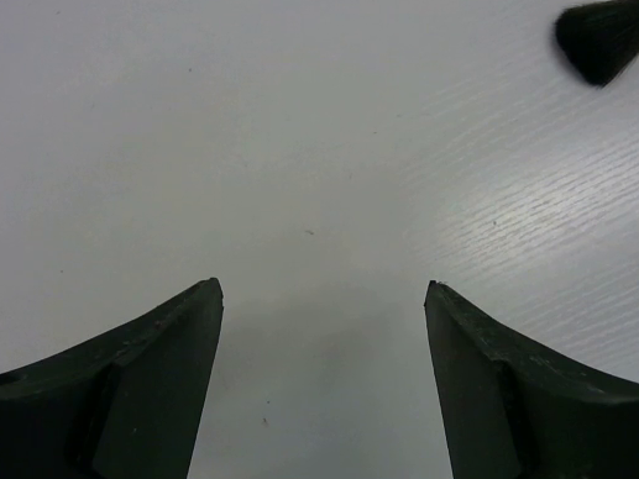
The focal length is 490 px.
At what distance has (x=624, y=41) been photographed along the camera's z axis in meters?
0.21

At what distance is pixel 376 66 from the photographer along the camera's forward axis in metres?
0.24

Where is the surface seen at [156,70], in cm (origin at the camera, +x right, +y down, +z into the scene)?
(-8.7, -9.0, 26.1)

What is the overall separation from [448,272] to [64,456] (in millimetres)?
181

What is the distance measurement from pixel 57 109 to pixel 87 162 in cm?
3.6

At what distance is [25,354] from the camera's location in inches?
10.28

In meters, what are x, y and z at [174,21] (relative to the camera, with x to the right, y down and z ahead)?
(-0.078, -0.117, 0.261)

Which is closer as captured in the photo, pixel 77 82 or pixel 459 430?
pixel 459 430

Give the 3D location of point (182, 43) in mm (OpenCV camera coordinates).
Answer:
(-73, -105, 260)

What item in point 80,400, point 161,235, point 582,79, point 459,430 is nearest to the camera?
point 80,400

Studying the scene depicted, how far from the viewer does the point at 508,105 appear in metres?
0.22

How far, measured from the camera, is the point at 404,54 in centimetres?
23.6

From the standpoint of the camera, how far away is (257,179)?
0.24 m

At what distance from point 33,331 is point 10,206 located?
69 mm

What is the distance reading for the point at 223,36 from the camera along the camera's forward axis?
0.26 metres

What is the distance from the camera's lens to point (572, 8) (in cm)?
21.9

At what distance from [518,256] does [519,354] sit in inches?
5.63

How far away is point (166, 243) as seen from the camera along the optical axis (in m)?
0.25

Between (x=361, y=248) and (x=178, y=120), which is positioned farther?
(x=178, y=120)

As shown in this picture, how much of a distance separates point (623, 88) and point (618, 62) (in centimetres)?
1.3

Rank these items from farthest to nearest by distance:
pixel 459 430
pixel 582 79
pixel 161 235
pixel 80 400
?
pixel 161 235 > pixel 582 79 > pixel 459 430 > pixel 80 400

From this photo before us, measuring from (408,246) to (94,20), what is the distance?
0.698 feet

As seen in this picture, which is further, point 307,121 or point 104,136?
point 104,136
